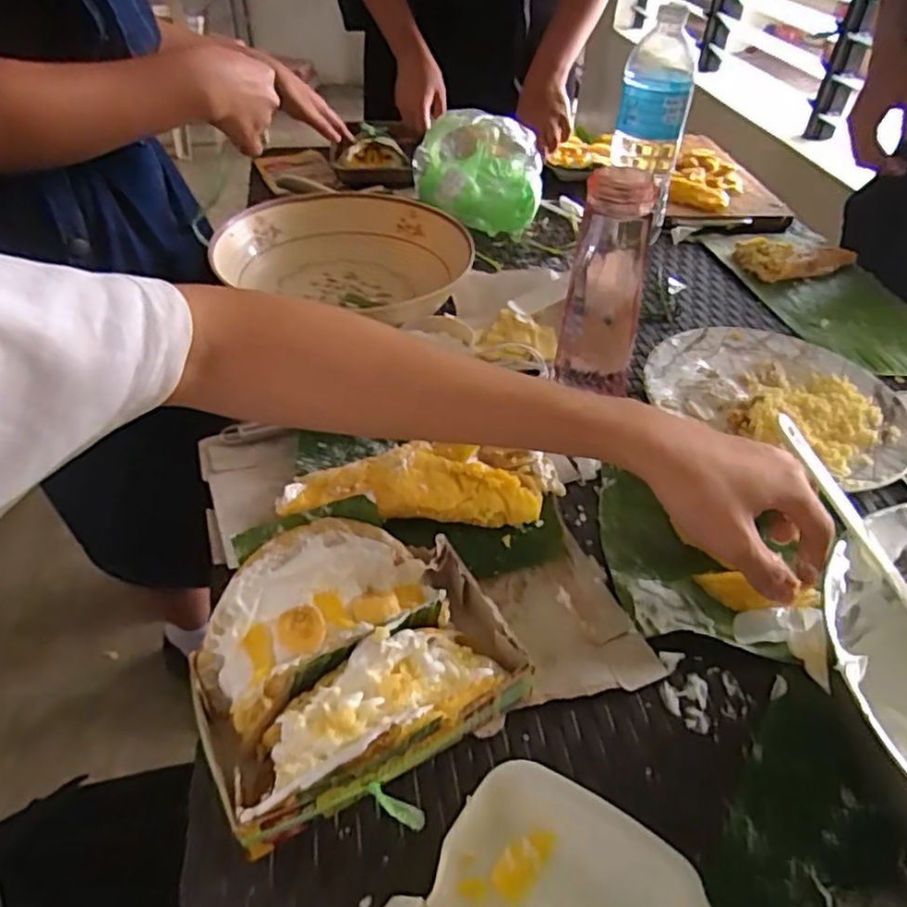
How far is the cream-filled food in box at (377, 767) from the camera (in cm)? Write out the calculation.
Endpoints: (209, 776), (498, 608)
Physical span ≈ 17.6 cm
Apparent span = √((498 − 209)² + (776 − 608)²) = 334 px
Focal length ≈ 670 px
Distance = focal length × physical span ÷ apparent span = 670 × 17.6 ÷ 334 = 35.3 cm
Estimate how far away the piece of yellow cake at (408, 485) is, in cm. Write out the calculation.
Endpoints: (285, 487), (542, 502)
Physical span ≈ 18.3 cm
Apparent span = √((542 − 285)² + (502 − 487)²) = 257 px
Distance = focal length × physical span ÷ apparent span = 670 × 18.3 ÷ 257 = 47.7 cm
